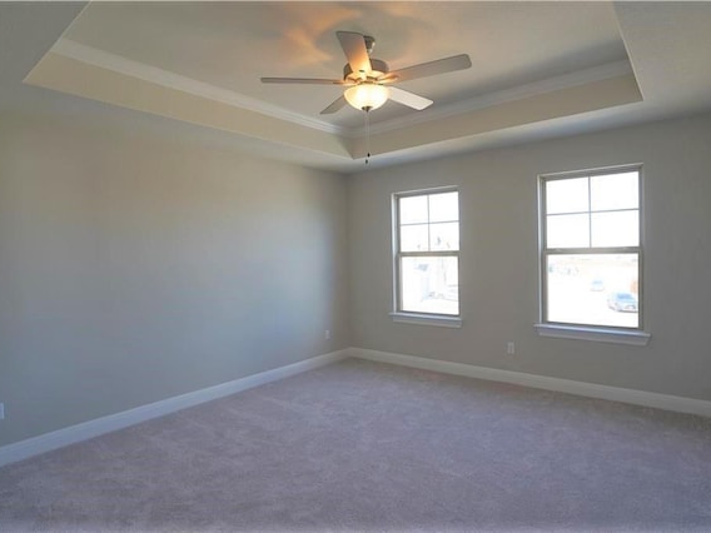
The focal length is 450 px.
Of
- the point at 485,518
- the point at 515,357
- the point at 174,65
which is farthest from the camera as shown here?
the point at 515,357

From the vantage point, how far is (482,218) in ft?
15.1

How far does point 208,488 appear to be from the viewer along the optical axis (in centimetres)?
260

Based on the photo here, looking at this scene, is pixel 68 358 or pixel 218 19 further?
pixel 68 358

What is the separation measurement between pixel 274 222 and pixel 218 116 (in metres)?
1.47

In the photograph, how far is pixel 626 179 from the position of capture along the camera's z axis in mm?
3852

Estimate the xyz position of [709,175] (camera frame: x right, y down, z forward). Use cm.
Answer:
(274, -70, 341)

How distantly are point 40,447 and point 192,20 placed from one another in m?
3.01

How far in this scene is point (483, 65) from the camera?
3.19 metres

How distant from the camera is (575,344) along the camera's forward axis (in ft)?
13.4

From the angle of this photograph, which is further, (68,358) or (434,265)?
(434,265)

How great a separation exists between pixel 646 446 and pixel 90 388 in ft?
13.2

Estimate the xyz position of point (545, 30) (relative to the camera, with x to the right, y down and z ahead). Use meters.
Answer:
(1.14, -1.42, 2.67)

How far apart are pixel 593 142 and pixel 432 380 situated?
2.73 m

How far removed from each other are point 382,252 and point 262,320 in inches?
66.2

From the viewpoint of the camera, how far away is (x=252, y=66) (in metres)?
3.13

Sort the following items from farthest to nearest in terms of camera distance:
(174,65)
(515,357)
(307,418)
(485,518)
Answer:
(515,357)
(307,418)
(174,65)
(485,518)

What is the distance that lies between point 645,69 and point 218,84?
2878 millimetres

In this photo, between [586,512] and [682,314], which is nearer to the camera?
[586,512]

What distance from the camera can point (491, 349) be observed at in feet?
15.2

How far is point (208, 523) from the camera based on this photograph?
227 cm

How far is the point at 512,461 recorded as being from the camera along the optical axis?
9.28ft

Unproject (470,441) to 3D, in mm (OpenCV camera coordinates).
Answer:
(812, 1234, 3147)
